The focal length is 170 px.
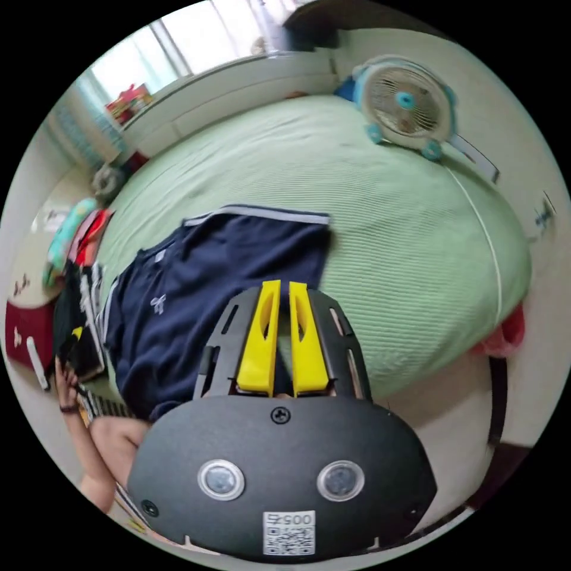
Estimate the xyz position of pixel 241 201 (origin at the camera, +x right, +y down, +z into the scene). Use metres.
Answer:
(-0.107, -0.203, 0.340)

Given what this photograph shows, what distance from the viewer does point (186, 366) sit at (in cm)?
24.6

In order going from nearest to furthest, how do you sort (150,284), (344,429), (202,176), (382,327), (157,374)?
(344,429)
(382,327)
(157,374)
(150,284)
(202,176)

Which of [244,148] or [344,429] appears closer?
[344,429]

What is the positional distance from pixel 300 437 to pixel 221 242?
33.3 centimetres

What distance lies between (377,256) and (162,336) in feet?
1.419

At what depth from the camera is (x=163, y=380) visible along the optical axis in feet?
0.815

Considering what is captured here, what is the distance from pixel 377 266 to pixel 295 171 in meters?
0.294

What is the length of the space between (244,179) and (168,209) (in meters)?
0.280

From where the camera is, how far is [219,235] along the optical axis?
0.315 metres

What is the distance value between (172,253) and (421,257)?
0.522 metres

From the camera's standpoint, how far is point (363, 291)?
0.233 metres

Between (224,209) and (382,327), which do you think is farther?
(224,209)

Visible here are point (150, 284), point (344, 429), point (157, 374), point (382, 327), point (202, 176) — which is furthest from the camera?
point (202, 176)

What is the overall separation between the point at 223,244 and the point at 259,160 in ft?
0.983

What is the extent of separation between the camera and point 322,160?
1.113ft

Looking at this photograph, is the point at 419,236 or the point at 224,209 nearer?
the point at 419,236

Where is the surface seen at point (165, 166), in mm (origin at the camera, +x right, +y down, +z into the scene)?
(-732, -740, 665)

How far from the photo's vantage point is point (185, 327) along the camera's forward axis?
267 millimetres

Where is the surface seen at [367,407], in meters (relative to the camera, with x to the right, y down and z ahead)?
(0.028, 0.042, 0.047)

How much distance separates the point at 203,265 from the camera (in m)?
0.300

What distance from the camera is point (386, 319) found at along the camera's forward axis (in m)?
0.215

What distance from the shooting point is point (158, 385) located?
246mm
